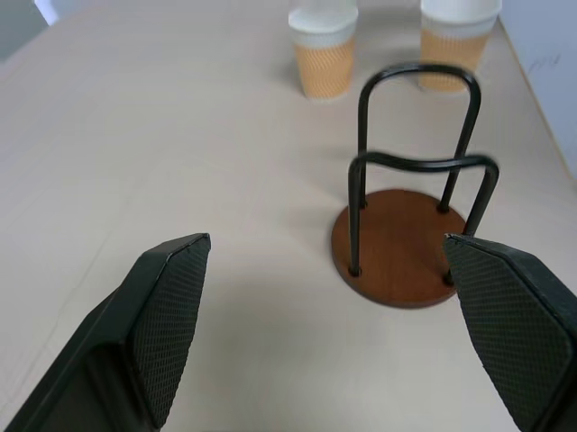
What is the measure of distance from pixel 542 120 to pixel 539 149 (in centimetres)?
4.7

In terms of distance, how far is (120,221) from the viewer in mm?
322

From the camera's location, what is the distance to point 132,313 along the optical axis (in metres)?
0.062

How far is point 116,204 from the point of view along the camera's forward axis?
0.336 meters

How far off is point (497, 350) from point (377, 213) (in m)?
0.206

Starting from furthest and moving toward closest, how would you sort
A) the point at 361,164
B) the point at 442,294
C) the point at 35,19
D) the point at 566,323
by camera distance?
1. the point at 35,19
2. the point at 442,294
3. the point at 361,164
4. the point at 566,323

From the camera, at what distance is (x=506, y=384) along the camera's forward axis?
74 millimetres

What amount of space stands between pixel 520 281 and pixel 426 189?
0.797 ft

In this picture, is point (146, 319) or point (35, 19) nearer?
point (146, 319)

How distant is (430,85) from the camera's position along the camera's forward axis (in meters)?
0.384

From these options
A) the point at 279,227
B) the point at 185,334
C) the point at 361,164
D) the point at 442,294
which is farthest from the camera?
the point at 279,227

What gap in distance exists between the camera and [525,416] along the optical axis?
0.068 meters

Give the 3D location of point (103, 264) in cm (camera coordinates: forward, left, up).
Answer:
(29.5, 15.5, -3.9)

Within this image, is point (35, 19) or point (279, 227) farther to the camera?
point (35, 19)

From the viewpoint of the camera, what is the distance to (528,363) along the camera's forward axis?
6.7 centimetres

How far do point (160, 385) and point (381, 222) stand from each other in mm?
228

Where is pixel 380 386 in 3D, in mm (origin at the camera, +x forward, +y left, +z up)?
(206, -54, -99)

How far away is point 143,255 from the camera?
0.079 metres

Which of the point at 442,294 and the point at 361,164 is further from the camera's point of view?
the point at 442,294

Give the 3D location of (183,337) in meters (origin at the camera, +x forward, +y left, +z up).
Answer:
(0.082, 0.024, -0.028)

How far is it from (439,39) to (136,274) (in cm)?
37.5

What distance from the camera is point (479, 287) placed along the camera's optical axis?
0.280 feet

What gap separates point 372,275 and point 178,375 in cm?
18.9
